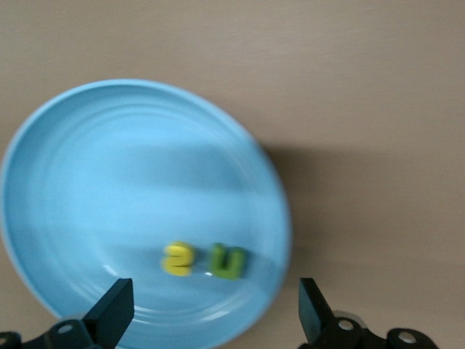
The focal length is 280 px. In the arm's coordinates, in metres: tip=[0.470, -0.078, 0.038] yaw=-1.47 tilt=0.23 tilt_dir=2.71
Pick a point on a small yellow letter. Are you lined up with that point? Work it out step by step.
Small yellow letter: at (178, 262)
Where the gripper would land: (225, 252)
Offset right in the picture ~ -0.033 m
Offset up in the picture ~ -0.007 m
Picture right, in the arm's axes = (cos(yaw), sin(yaw)) = (cos(-1.47), sin(-1.47)) = (0.101, -0.995)
Picture up, in the arm's axes = (-sin(yaw), cos(yaw)) = (0.995, 0.101)
Move = offset right * picture right + offset up * picture up = -0.033 * (0.101, -0.995) + (-0.007) * (0.995, 0.101) = (-0.010, 0.032) m
New position = tip + move = (0.470, -0.078) + (-0.010, 0.032) = (0.460, -0.046) m
Length of the move = sqrt((-0.010)**2 + 0.032**2) = 0.034 m
Lined up (within 0.02 m)? 0.034 >= 0.02, so no
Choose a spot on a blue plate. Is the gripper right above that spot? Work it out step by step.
Blue plate: at (123, 169)
Where the gripper would land: (225, 252)
Offset right in the picture ~ -0.069 m
Offset up in the picture ~ 0.059 m
Picture right, in the arm's axes = (cos(yaw), sin(yaw)) = (cos(-1.47), sin(-1.47)) = (0.101, -0.995)
Picture up, in the arm's axes = (-sin(yaw), cos(yaw)) = (0.995, 0.101)
Move = offset right * picture right + offset up * picture up = -0.069 * (0.101, -0.995) + 0.059 * (0.995, 0.101) = (0.052, 0.075) m
New position = tip + move = (0.470, -0.078) + (0.052, 0.075) = (0.522, -0.003) m
Length of the move = sqrt(0.052**2 + 0.075**2) = 0.091 m
Lined up (within 0.02 m)? 0.091 >= 0.02, so no
